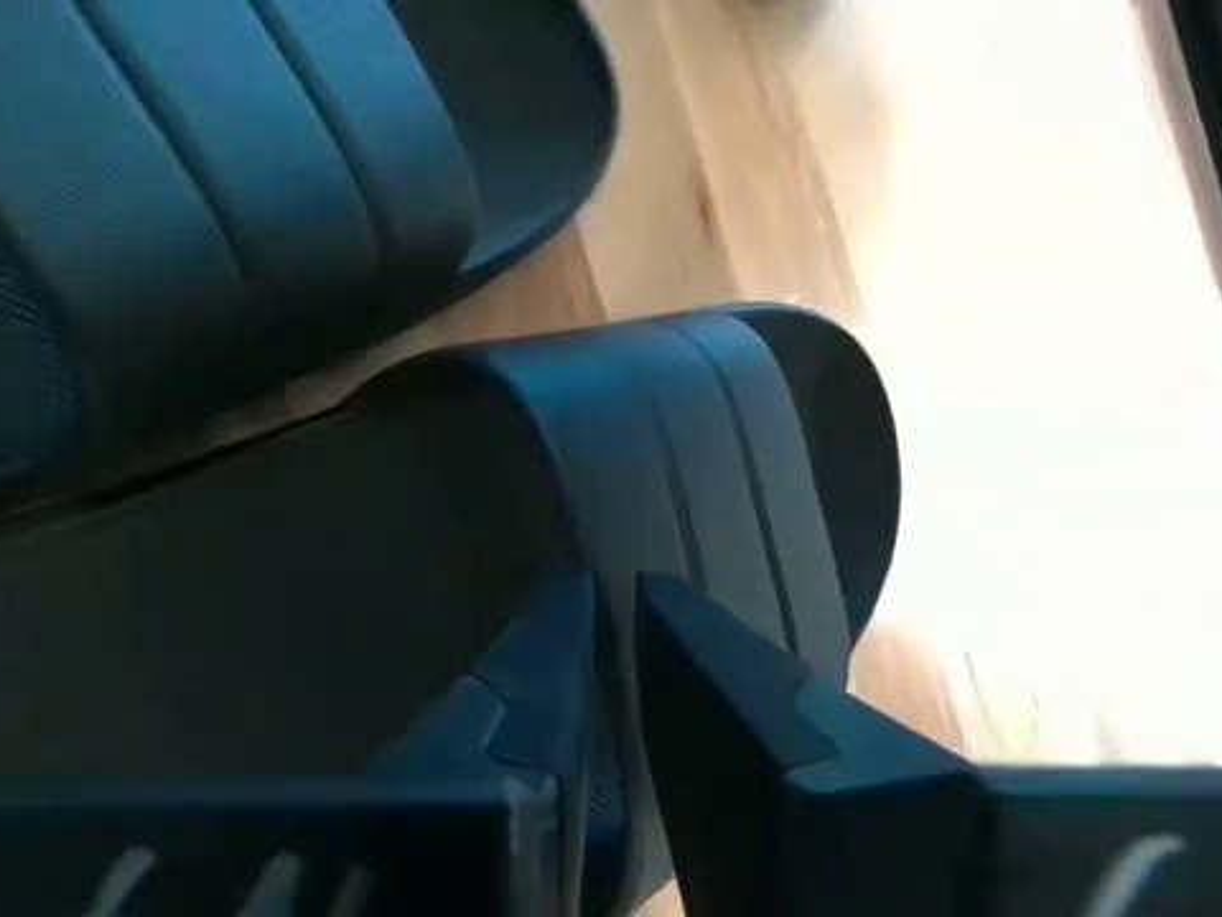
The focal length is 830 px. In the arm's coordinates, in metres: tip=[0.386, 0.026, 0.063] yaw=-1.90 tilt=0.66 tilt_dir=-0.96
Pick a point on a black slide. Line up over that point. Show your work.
Black slide: pixel (683, 485)
Going straight down, the gripper lands at: (454, 599)
Error right in the image ≈ 0.012 m
Error up in the image ≈ 0.018 m
Image right, in the arm's axes = (cos(yaw), sin(yaw)) = (cos(-1.90), sin(-1.90)) = (-0.323, -0.946)
Image up, in the arm's axes = (-sin(yaw), cos(yaw)) = (0.946, -0.323)
Move = error right × image right + error up × image up = 0.012 × (-0.323, -0.946) + 0.018 × (0.946, -0.323) = (0.013, -0.017) m
Target = tip + move = (0.386, 0.026) + (0.013, -0.017) = (0.399, 0.009) m
Distance to move = √(0.013² + (-0.017)²) = 0.021 m
Lined up before the move (within 0.02 m)? 0.021 ≥ 0.02, so no
